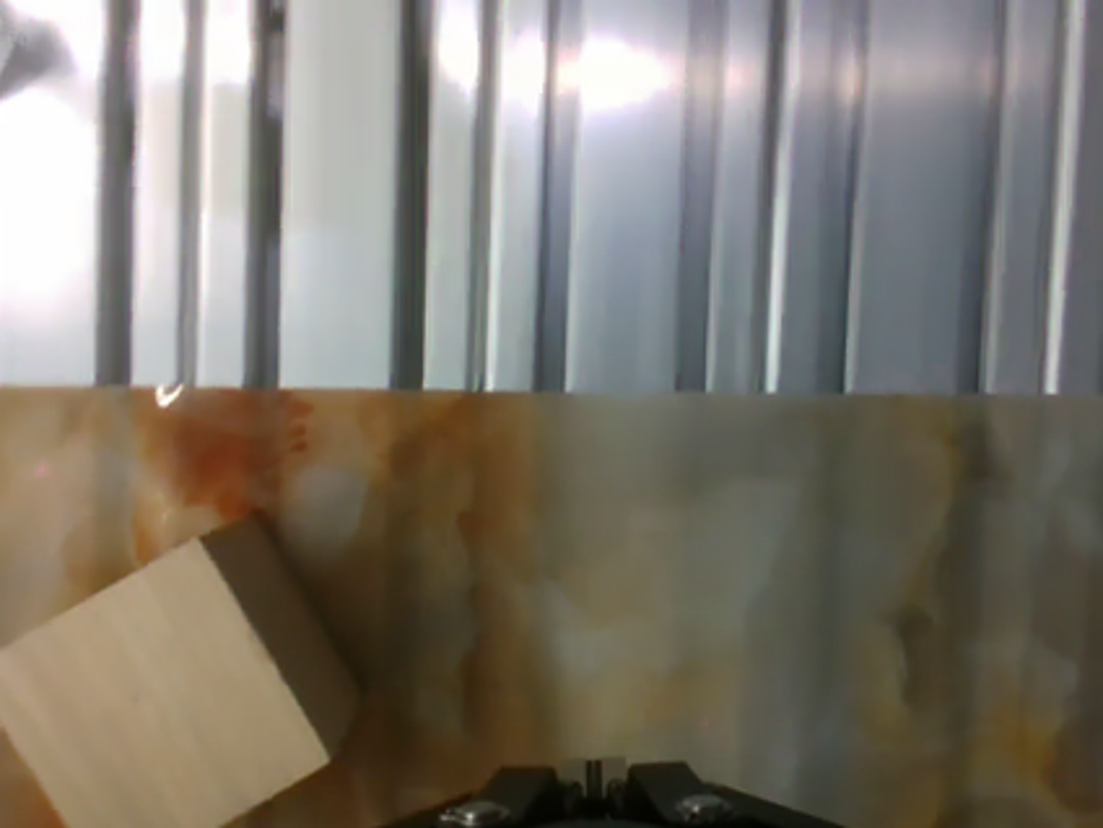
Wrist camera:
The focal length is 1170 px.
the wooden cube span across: 7 cm
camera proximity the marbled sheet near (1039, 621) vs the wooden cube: the wooden cube
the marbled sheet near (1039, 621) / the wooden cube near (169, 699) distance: 23 cm
